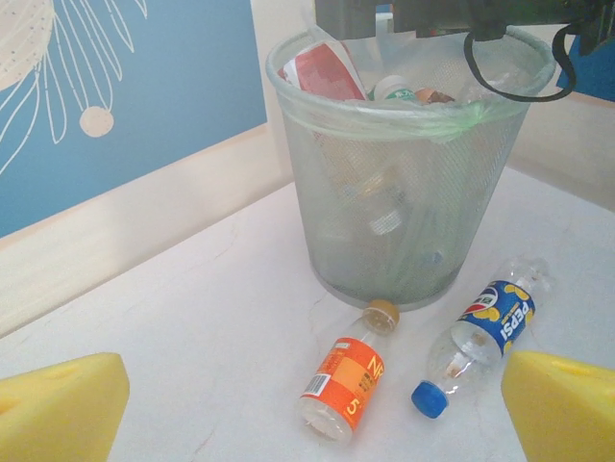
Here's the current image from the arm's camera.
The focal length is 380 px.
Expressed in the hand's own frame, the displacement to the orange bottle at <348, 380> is 35 millimeters right, 206 millimeters down and 187 millimeters forward.
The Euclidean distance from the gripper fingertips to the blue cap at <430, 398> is 306 millimeters.
